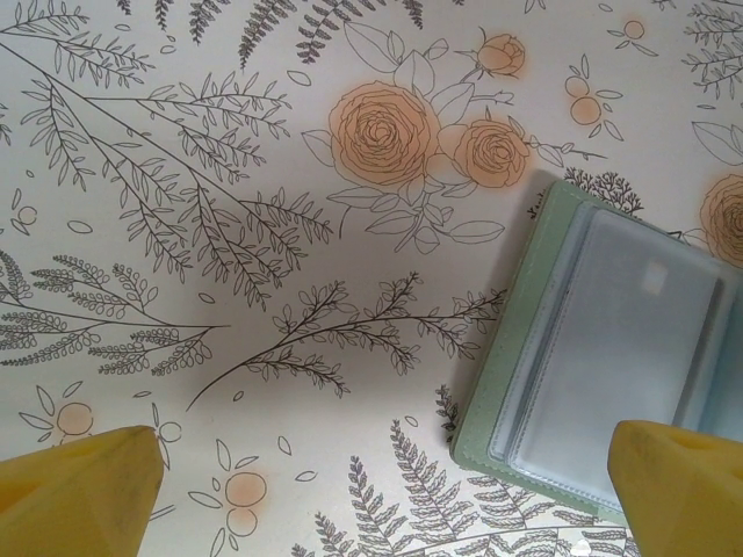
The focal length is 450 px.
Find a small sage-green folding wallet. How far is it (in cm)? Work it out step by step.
Position in the image: (620, 330)
Edge pixels: (573, 506), (673, 239)
Size in pixels = sqrt((673 - 573)**2 + (506 - 239)**2) = 285 px
Real size ~ 10.1 cm
Distance = focal length * real size / size in pixels = 450 * 10.1 / 285 = 15.9 cm
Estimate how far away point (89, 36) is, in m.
0.154
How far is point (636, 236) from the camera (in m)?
0.158
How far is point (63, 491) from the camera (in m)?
0.067
